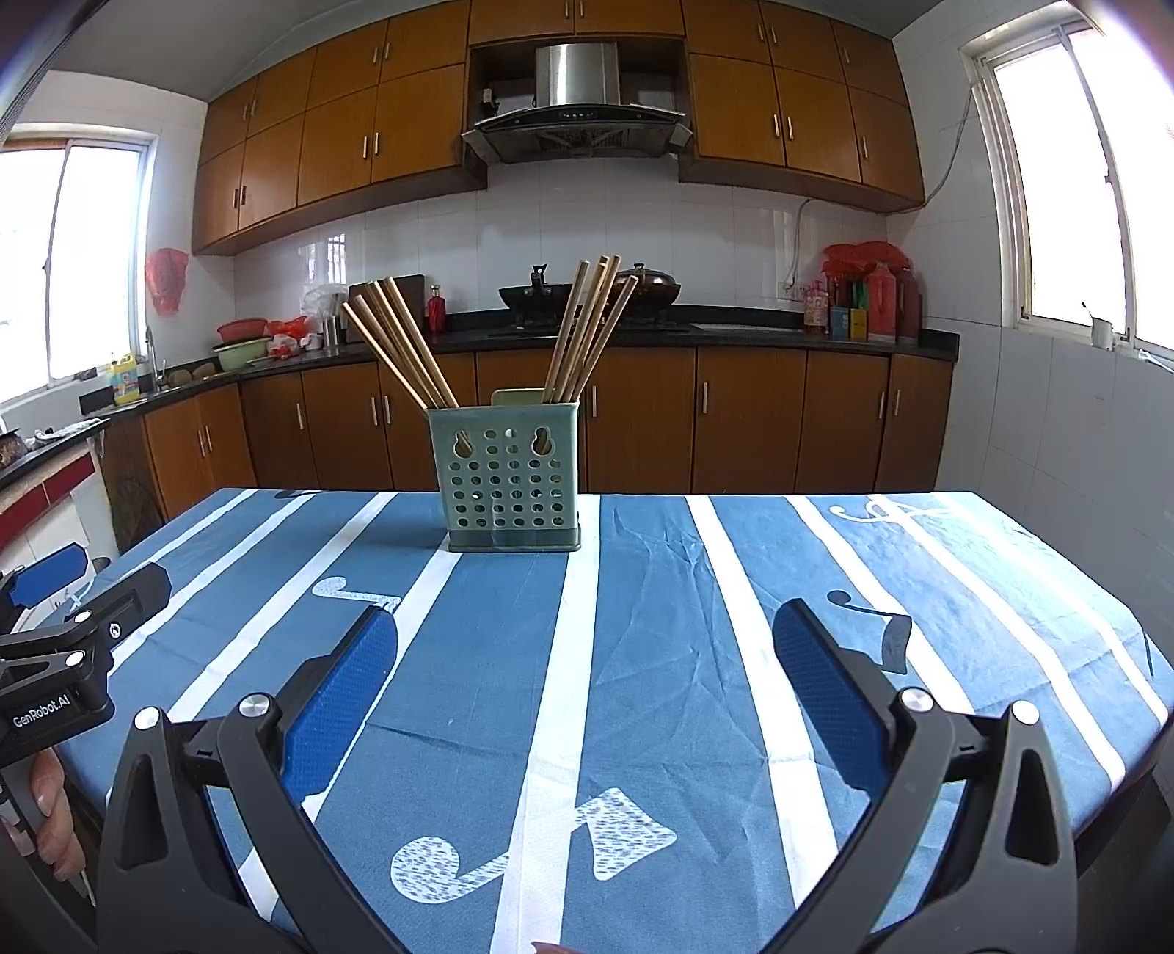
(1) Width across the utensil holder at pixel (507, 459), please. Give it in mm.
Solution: 126
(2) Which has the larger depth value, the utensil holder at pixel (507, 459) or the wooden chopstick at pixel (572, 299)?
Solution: utensil holder
